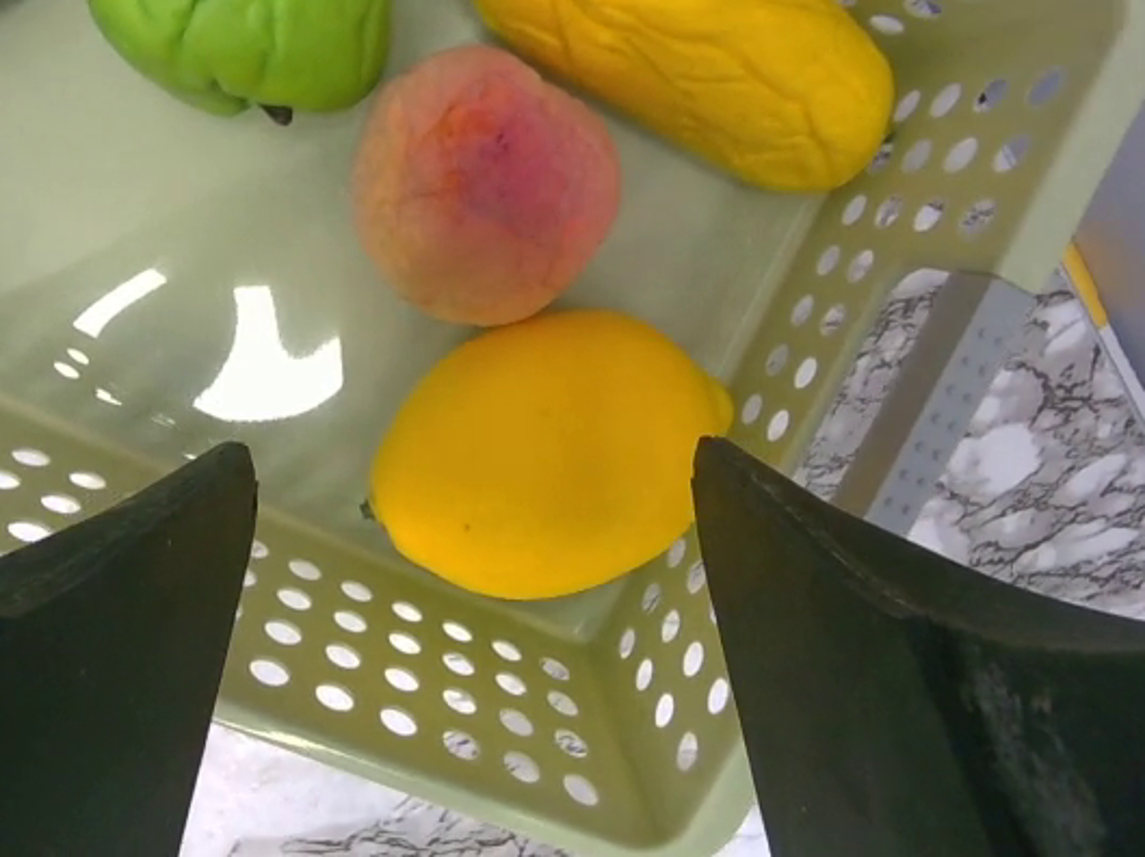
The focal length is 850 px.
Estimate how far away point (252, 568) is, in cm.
21.7
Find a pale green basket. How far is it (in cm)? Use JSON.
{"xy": [133, 282], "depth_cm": 22.6}
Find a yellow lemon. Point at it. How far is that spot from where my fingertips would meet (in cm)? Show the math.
Where the fingertips would meet: at (470, 459), depth ≈ 14.9 cm
Yellow lemon: at (531, 477), depth ≈ 18.3 cm
Forward = object depth - fingertip depth = 18.3 - 14.9 = 3.4 cm
Right of the fingertips ≈ 1.2 cm
Down from the fingertips ≈ 0.8 cm
Straight-line distance = √(forward² + right² + down²) = √(3.4² + 1.2² + 0.8²) = 3.7 cm
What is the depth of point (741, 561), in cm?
11.6
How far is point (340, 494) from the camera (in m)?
0.242
